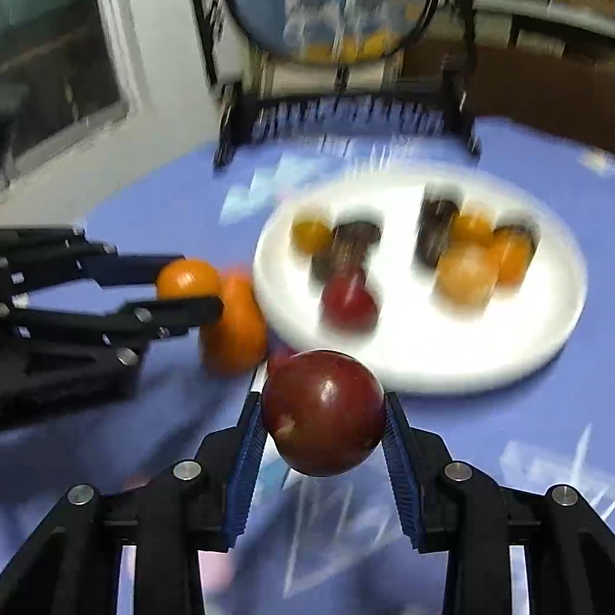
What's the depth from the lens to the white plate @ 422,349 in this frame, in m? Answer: The white plate @ 422,349 sits about 0.228 metres away.
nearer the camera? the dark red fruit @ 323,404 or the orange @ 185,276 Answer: The dark red fruit is closer.
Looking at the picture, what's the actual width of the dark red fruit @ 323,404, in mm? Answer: I'd say 36 millimetres.
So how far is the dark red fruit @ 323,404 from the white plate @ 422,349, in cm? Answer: I get 14.2 centimetres.
